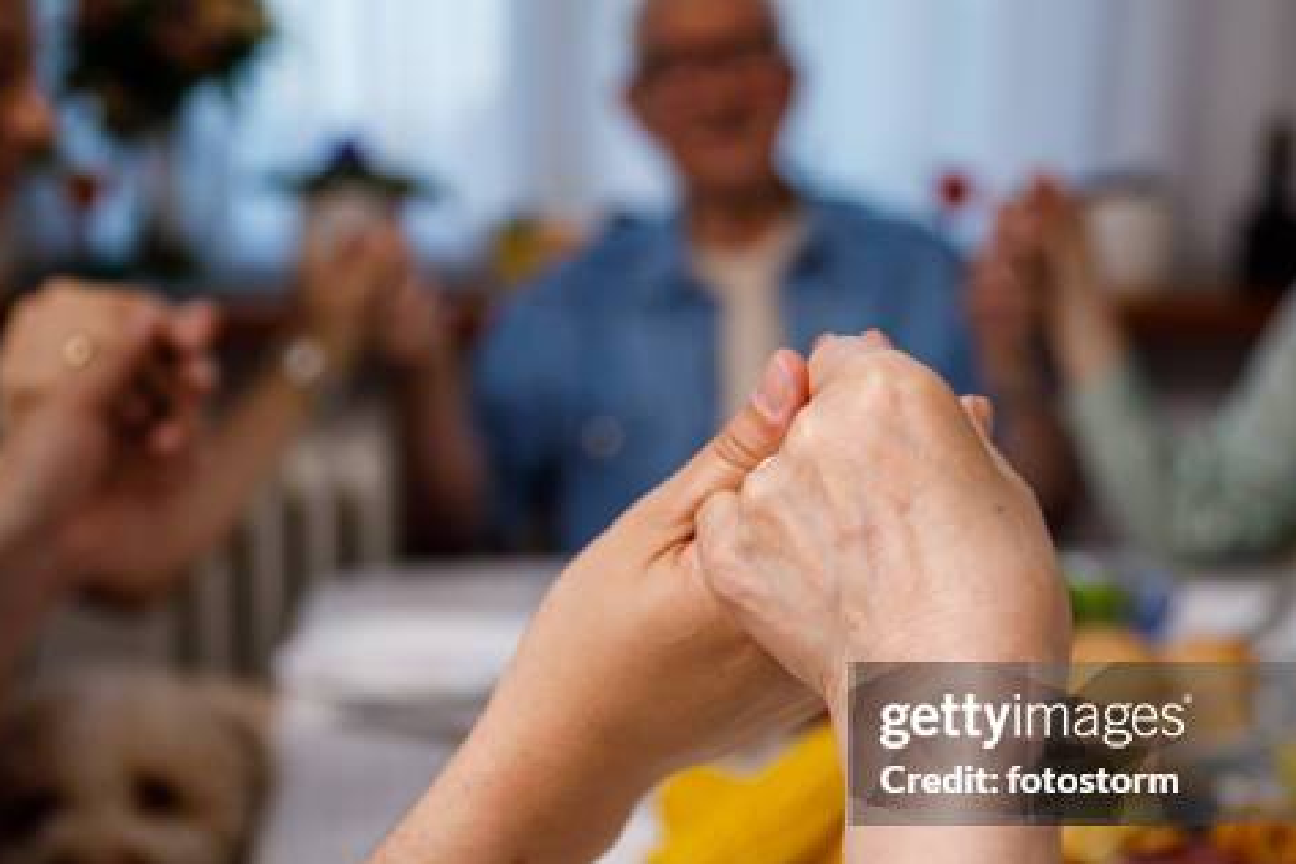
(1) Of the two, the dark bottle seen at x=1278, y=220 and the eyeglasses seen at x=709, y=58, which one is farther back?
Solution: The dark bottle, it's more distant.
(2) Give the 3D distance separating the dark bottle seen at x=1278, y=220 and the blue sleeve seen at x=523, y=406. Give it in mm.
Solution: Best guess: 1301mm.
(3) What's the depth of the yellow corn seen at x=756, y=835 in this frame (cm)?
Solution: Close to 177.0cm.
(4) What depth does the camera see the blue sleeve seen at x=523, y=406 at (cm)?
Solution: Close to 312.3cm.
